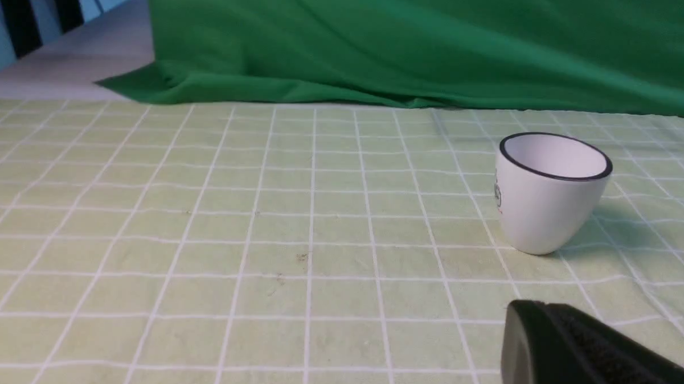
Camera distance of point (540, 317)? Tell me briefly. Answer: Approximately 88 mm.
For point (159, 120) and point (282, 255), which is farther from the camera? Tell me briefly. Answer: Point (159, 120) is the farther one.
Estimate how far point (540, 317) lies from the black-rimmed cup near (546, 200) in the physical scene. Tell me briefly. Answer: Roughly 278 mm.
